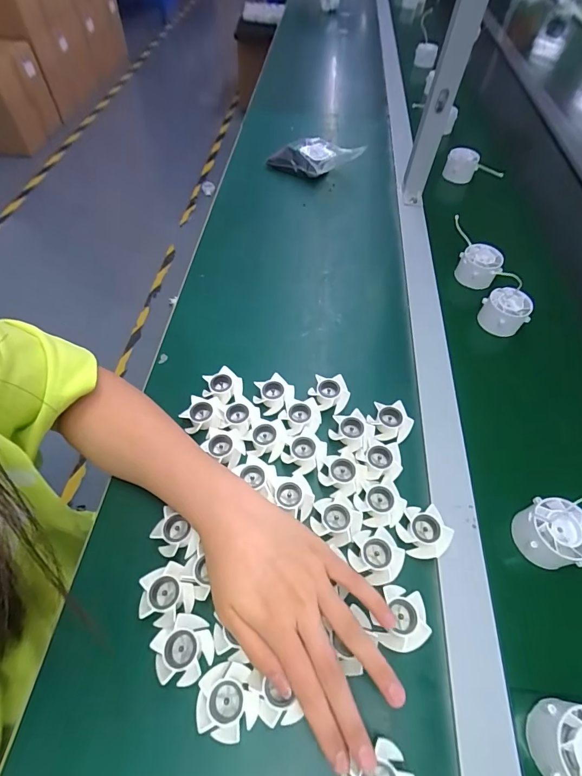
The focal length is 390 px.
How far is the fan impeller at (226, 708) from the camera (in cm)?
26.3
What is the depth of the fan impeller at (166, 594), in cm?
29.6
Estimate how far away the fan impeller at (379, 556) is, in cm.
31.1
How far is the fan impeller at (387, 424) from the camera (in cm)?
38.0
